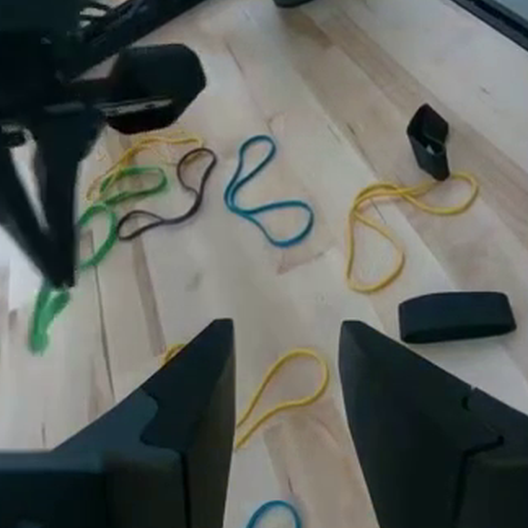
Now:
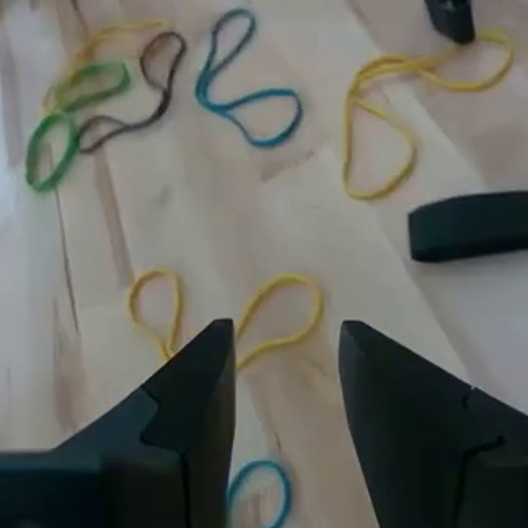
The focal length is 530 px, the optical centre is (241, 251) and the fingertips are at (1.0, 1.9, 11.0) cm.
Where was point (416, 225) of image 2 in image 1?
[404, 314]
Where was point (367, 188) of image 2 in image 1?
[366, 283]
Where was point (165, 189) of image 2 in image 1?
[196, 275]
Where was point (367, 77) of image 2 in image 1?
[366, 198]
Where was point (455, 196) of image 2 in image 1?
[434, 293]
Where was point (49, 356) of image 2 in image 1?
[84, 414]
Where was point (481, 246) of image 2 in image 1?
[454, 332]
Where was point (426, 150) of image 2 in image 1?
[412, 257]
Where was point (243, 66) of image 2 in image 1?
[265, 180]
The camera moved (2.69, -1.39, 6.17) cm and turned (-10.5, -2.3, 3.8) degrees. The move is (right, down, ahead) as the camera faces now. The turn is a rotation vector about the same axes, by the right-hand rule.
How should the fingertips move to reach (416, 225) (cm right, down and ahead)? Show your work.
Match in image 1: (404, 314)
Lens distortion: small
With the camera's turn undone = (404, 314) rotated by (10.5, 2.3, -3.8) degrees = (428, 205)
Parallax in y = 205 - 225 = -20 px
Pixels from centre = 205 - 251 = -46 px
Depth = (focal length · move down - pixels from centre · move ahead) / parallax = (530 · (-1.39) - (-46) · 6.17) / (-20) = (-736.7 - (-283.82)) / (-20) = -452.88 / (-20) = 22.6 cm
Right of the camera = (x - centre x) · depth / focal length = (416 - 241) · 22.6 / 530 = 7.5 cm
Down from the camera = (y - centre y) · depth / focal length = (225 - 251) · 22.6 / 530 = -1.1 cm
Offset = (right, down, depth) - fingertips = (7.5, -1.1, 22.6) - (1.0, 1.9, 11.0) = (6.5, -3.0, 11.6) cm
Between the fingers? no
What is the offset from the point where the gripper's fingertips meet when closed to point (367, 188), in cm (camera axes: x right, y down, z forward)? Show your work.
Match in image 1: (366, 283)
Lens distortion: small
With the camera's turn undone = (366, 283) rotated by (10.5, 2.3, -3.8) degrees = (388, 176)
Parallax in x = 388 - 367 = 21 px
Pixels from centre = 388 - 241 = 147 px
Depth = (focal length · move right - pixels from centre · move ahead) / parallax = (530 · 2.69 - 147 · 6.17) / 21 = (1425.7 - 906.99) / 21 = 518.71 / 21 = 24.7 cm
Right of the camera = (x - centre x) · depth / focal length = (367 - 241) · 24.7 / 530 = 5.9 cm
Down from the camera = (y - centre y) · depth / focal length = (188 - 251) · 24.7 / 530 = -2.9 cm
Offset = (right, down, depth) - fingertips = (5.9, -2.9, 24.7) - (1.0, 1.9, 11.0) = (4.9, -4.8, 13.7) cm
Between the fingers? no
